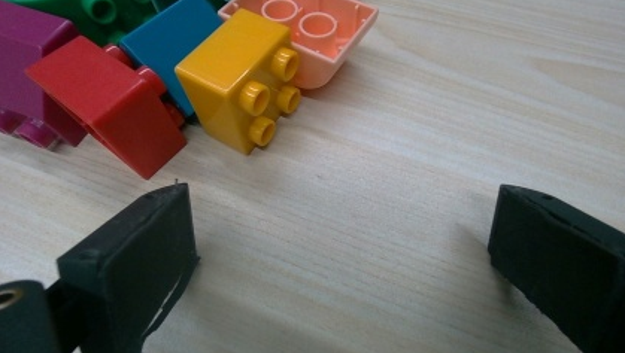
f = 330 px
Input: Need depth of the surface at x=600, y=88 from the camera.
[a] 128 millimetres
[b] 84 millimetres
Output: [a] 128 millimetres
Input: Next: depth of the surface at x=598, y=130 minus depth of the surface at x=391, y=306.
[a] 17 millimetres
[b] 27 millimetres
Output: [b] 27 millimetres
Input: Depth reading at the surface at x=124, y=17?
[a] 60 millimetres
[b] 124 millimetres
[c] 254 millimetres
Output: [b] 124 millimetres
Input: What's the camera's distance to the surface at x=558, y=143?
[a] 116 millimetres
[b] 77 millimetres
[c] 174 millimetres
[d] 260 millimetres
Output: [a] 116 millimetres
Input: Depth of the surface at x=349, y=323 from the viewer?
[a] 89 millimetres
[b] 64 millimetres
Output: [a] 89 millimetres
Input: what is distance of the surface at x=381, y=194 to the camera
[a] 66 millimetres
[b] 107 millimetres
Output: [b] 107 millimetres
